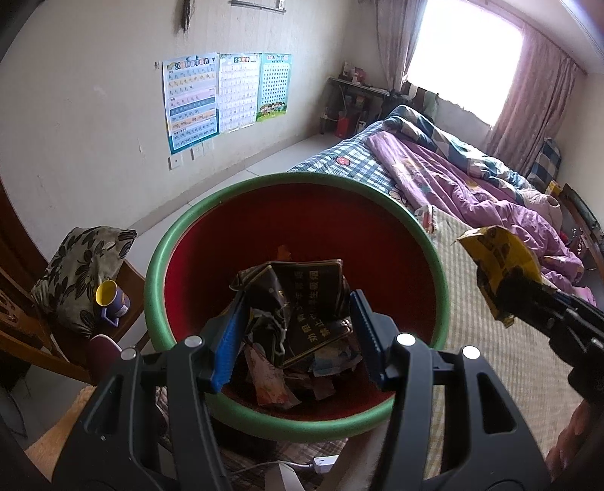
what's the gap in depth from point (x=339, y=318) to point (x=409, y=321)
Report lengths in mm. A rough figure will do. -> 85
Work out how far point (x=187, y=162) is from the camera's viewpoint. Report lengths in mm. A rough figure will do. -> 1330
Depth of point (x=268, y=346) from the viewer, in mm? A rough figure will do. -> 97
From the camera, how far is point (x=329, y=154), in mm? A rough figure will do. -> 1143
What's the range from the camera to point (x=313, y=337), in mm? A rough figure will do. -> 101
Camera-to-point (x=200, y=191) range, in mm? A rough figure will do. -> 1567
